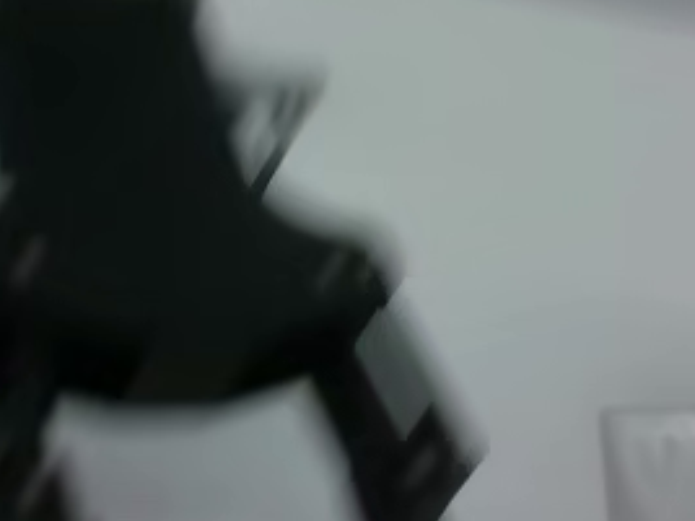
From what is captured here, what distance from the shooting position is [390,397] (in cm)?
31.1

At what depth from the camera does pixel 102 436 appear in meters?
0.441

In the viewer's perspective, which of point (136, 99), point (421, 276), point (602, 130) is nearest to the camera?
point (136, 99)

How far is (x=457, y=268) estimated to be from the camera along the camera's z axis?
1.809ft

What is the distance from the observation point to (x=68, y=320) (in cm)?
28.6

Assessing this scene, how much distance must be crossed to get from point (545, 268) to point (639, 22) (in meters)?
0.243

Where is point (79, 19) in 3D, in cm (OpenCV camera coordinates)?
(-6.0, -5.4, 34.9)

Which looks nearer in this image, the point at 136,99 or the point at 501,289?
the point at 136,99

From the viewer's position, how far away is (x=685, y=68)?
731 mm

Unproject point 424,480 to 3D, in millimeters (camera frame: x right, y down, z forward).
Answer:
(15, 42, 305)

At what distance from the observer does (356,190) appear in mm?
577

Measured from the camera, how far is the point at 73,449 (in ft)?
1.427

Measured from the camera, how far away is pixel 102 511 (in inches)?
16.48

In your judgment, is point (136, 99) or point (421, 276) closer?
point (136, 99)

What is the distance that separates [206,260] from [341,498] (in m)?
0.158

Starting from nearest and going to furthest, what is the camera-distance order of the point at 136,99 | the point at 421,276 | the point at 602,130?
the point at 136,99 < the point at 421,276 < the point at 602,130

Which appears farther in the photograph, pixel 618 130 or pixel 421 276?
pixel 618 130

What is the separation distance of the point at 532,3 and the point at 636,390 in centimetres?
28.7

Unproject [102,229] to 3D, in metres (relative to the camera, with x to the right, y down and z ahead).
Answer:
(-0.047, -0.006, 0.300)

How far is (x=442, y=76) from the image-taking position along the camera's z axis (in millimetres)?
669

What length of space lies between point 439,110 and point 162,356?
368 millimetres

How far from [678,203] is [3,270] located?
39.2 cm

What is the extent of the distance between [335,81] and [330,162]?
64mm
